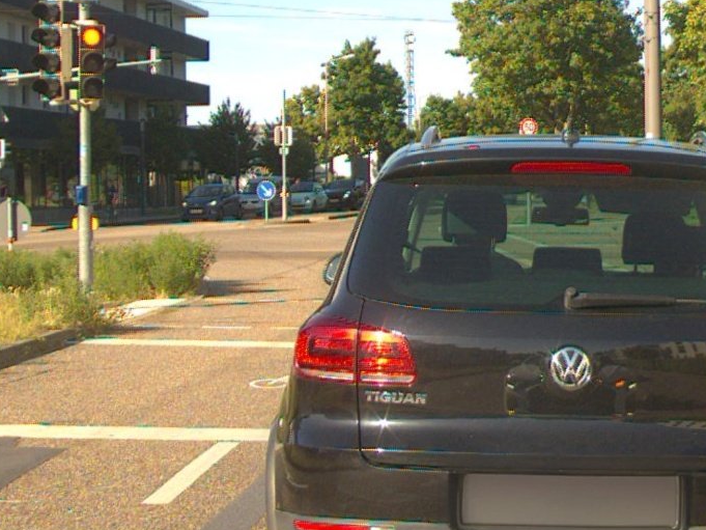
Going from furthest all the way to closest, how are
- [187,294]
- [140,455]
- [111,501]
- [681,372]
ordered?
[187,294] > [140,455] > [111,501] > [681,372]

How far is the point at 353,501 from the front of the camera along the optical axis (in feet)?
15.8

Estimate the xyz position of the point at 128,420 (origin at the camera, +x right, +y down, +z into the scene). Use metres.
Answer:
(-1.42, 0.94, 11.11)

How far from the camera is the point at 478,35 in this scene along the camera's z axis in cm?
6924

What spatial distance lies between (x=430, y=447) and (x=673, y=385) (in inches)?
27.8

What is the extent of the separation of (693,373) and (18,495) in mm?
4684

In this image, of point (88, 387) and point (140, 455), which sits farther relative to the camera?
point (88, 387)

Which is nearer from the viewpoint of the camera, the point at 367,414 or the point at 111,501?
the point at 367,414

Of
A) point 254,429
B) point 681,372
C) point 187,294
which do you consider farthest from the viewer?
point 187,294

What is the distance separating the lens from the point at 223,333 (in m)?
17.0

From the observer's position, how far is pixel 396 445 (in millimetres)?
4680

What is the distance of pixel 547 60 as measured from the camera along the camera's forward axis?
66693 millimetres

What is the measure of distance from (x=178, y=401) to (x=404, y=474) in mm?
7295

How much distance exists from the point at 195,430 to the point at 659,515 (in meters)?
6.20

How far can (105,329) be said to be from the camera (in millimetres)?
17030

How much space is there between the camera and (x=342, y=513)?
4.80m

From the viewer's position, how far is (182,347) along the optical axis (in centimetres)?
1571

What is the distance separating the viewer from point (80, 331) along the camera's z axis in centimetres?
1640

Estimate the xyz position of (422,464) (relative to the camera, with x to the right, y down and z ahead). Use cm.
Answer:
(19, 52, 466)

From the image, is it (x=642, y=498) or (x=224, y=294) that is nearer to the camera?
(x=642, y=498)

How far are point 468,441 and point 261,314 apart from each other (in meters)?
14.7

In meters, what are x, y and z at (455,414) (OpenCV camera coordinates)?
(0.29, 0.40, 4.78)

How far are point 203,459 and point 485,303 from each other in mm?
4903
